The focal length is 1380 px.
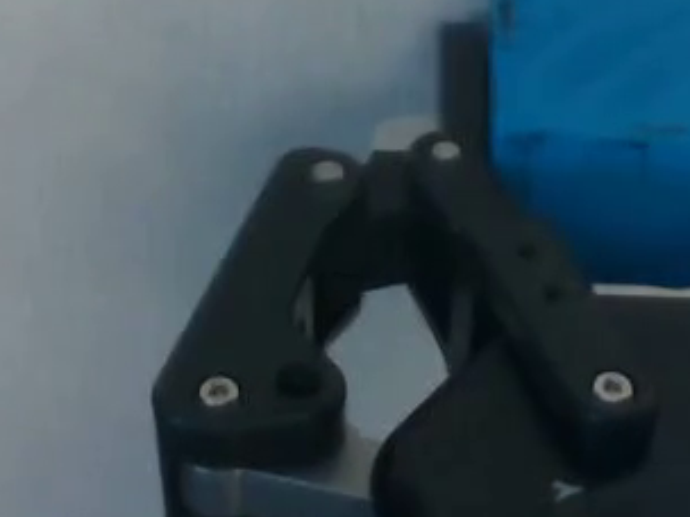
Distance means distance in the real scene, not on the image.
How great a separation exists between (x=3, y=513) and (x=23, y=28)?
0.15 metres

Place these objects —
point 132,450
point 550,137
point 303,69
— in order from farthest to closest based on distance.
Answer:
1. point 132,450
2. point 303,69
3. point 550,137

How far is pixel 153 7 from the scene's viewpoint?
25.8 cm

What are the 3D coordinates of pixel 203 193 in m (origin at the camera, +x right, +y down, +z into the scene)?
(-0.029, -0.013, 0.287)

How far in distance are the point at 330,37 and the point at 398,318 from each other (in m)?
0.07

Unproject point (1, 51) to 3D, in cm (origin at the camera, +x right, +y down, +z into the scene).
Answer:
(-6.4, -3.9, 26.8)

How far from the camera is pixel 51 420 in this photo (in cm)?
34.2

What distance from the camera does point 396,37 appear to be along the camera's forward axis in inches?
10.08

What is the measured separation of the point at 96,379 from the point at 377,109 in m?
0.11

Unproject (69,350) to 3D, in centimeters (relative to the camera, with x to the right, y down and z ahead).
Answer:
(-6.3, 2.1, 32.4)

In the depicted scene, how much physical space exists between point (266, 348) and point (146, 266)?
0.479 ft

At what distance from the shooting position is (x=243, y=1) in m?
0.26

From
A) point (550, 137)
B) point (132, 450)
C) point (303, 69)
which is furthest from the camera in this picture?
point (132, 450)

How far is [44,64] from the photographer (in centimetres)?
26.9

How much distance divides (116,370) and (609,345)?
202 millimetres

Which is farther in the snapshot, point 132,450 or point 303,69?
point 132,450

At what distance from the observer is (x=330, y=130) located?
0.894 ft

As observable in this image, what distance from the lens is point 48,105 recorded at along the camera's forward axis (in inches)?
10.86

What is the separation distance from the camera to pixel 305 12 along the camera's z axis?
255 millimetres

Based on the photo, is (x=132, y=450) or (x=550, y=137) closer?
(x=550, y=137)

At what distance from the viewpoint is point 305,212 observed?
18.4 centimetres
